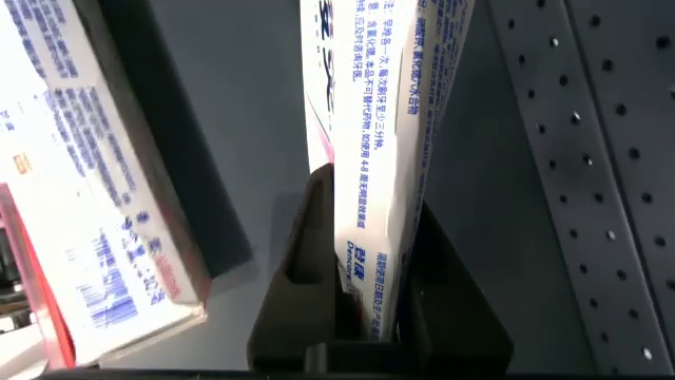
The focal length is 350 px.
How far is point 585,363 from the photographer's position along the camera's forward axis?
9.32 inches

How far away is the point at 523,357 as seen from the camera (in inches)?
9.06

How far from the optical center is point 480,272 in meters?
0.228

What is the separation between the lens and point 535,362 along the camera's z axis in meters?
0.231

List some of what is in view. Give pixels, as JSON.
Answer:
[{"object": "box", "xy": [385, 126]}]
